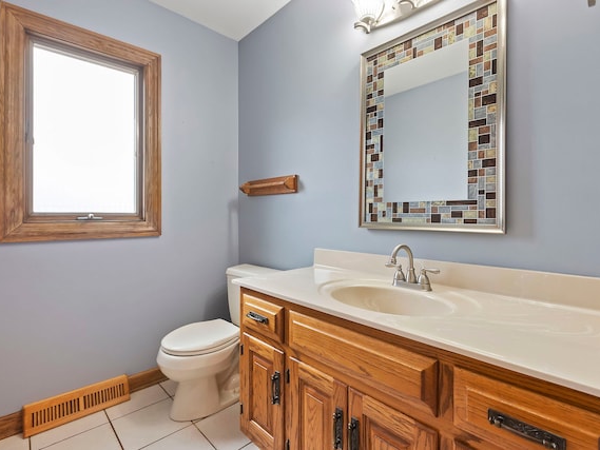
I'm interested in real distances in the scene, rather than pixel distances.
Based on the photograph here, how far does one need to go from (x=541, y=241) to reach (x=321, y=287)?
0.79 m

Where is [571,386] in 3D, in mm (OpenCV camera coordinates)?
(496, 296, 560)

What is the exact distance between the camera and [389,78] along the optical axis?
1424 mm

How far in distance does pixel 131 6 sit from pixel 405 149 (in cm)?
187

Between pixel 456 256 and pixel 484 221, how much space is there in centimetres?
18

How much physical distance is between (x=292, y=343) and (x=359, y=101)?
3.95ft

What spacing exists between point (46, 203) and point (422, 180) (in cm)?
197

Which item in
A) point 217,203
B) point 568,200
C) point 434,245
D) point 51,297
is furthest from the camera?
point 217,203

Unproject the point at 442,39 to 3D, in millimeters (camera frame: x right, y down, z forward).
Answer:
(591, -773, 1254)

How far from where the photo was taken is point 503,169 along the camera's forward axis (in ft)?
3.60

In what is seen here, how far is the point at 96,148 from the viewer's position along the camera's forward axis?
1.78 m

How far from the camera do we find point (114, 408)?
66.0 inches

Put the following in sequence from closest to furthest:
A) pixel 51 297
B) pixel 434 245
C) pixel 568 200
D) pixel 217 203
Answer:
pixel 568 200
pixel 434 245
pixel 51 297
pixel 217 203

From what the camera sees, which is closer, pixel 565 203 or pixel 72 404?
pixel 565 203

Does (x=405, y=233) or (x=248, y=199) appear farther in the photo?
(x=248, y=199)

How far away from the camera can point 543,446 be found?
0.60m

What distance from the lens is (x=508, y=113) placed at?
110 cm

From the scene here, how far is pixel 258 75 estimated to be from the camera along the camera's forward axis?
2.15 m

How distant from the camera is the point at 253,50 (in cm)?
220

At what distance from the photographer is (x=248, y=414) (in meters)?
1.37

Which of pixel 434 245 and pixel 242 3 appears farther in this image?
pixel 242 3

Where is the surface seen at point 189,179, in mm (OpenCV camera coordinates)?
(-785, -321, 2078)

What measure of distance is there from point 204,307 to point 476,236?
1.79 m
